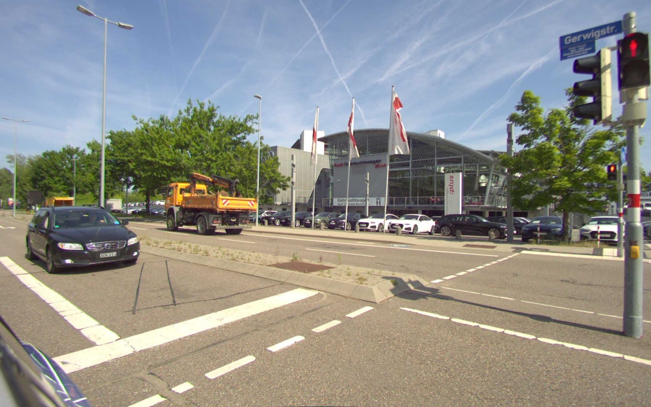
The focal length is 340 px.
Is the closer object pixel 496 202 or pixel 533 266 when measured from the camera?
pixel 533 266

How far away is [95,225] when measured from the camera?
8732mm

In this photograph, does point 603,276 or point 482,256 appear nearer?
point 603,276

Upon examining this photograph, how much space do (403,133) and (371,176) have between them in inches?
919

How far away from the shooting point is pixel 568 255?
1201 cm

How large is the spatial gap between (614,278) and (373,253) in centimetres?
636

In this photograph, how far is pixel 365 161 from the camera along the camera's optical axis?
144 ft

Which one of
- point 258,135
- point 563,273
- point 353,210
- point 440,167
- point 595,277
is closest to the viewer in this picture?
point 595,277

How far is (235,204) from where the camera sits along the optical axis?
57.4ft

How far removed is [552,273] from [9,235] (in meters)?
24.2

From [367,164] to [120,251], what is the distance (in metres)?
37.5

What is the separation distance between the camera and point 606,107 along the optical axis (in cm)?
383

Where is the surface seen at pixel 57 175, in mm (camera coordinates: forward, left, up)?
(67964, 52803, 5323)

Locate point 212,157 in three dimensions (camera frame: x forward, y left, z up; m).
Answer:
(31.76, 10.13, 4.08)

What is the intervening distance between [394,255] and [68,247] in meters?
9.09

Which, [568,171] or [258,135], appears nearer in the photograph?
[568,171]

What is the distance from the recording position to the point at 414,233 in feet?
72.3

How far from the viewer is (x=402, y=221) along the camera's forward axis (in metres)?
22.2

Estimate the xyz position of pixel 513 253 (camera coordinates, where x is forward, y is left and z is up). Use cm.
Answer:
(1255, -715, -183)

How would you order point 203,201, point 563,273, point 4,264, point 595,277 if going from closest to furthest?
point 595,277 → point 563,273 → point 4,264 → point 203,201

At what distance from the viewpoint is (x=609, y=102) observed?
3762mm

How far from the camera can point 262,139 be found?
3107cm

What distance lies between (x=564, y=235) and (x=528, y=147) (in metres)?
4.15
